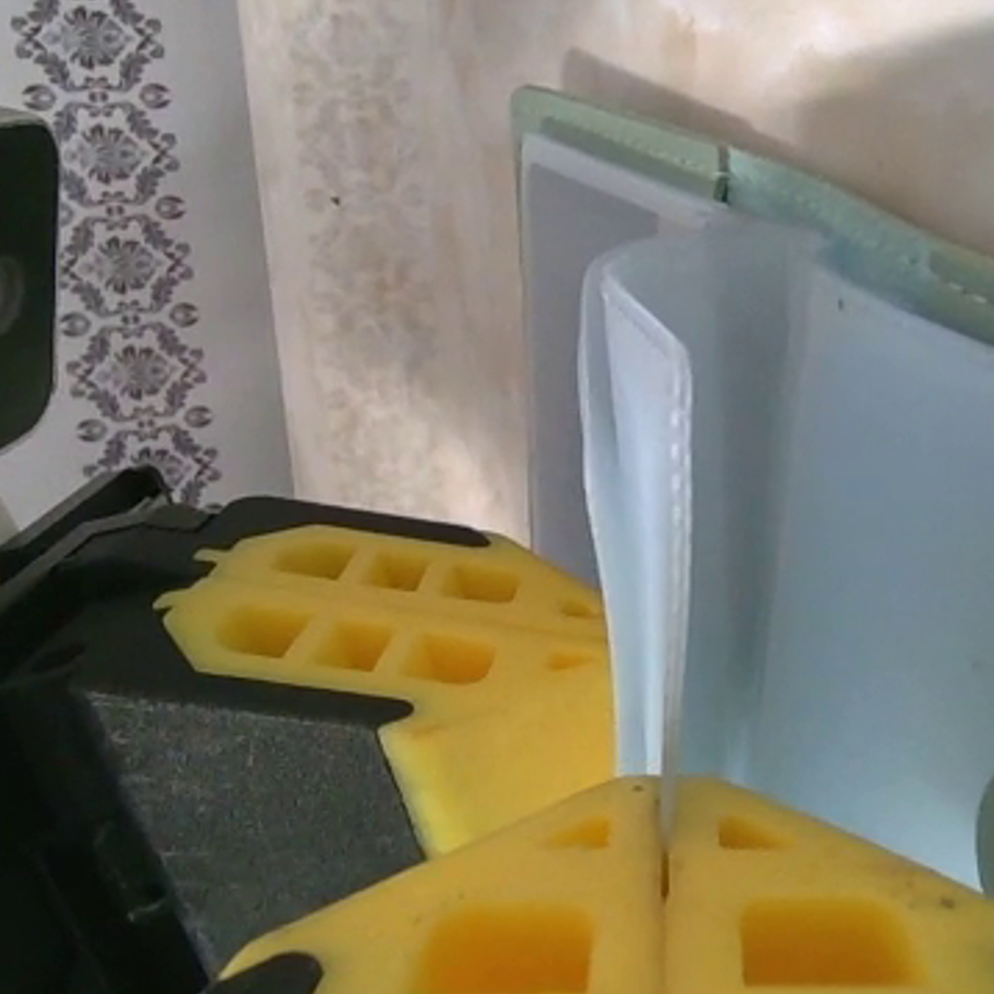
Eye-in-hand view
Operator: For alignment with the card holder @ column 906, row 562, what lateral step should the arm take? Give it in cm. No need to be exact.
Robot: right by 2 centimetres
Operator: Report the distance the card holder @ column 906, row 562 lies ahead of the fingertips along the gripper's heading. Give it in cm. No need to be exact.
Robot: 2 centimetres
